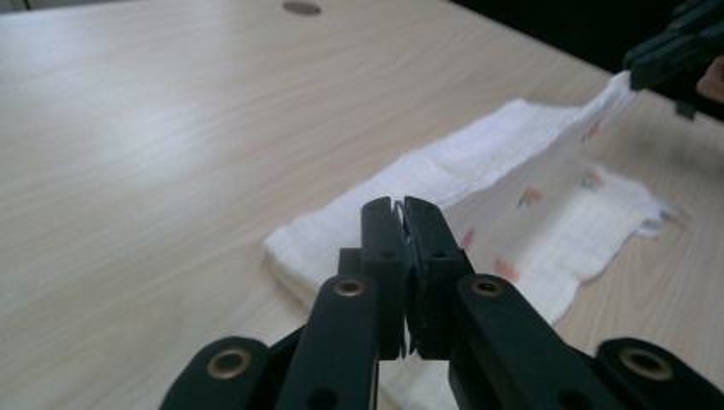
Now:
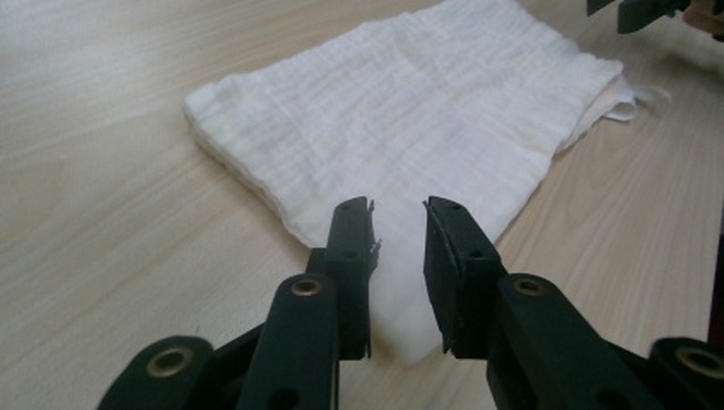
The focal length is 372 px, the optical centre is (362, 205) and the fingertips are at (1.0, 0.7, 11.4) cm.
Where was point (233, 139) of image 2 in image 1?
[305, 264]
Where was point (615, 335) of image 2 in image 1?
out of view
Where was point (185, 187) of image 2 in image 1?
[270, 324]
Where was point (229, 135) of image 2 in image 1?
[302, 261]
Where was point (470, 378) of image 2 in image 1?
out of view
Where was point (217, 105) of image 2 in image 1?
[290, 239]
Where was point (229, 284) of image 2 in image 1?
out of view
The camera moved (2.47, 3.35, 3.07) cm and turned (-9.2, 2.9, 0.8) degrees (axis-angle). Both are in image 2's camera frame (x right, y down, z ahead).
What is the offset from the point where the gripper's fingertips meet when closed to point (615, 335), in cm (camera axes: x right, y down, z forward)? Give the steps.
Same point in image 1: out of view, so can't triangulate
Depth ≈ 15.4 cm
Right of the camera ≈ 10.6 cm
Down from the camera ≈ 5.5 cm
From the fingertips = (right, down, depth) - fingertips = (10.6, 5.5, 15.4) - (1.0, 0.7, 11.4) = (9.6, 4.8, 4.0) cm
Between the fingers? no
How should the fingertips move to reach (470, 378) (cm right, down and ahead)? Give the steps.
Same point in image 1: out of view, so can't triangulate
Depth ≈ 13.2 cm
Right of the camera = (x - centre x) × depth / focal length = (470 - 362) × 13.2 / 372 = 3.8 cm
Down from the camera = (y - centre y) × depth / focal length = (378 - 205) × 13.2 / 372 = 6.1 cm
From the fingertips = (right, down, depth) - fingertips = (3.8, 6.1, 13.2) - (1.0, 0.7, 11.4) = (2.8, 5.4, 1.8) cm
Between the fingers? no
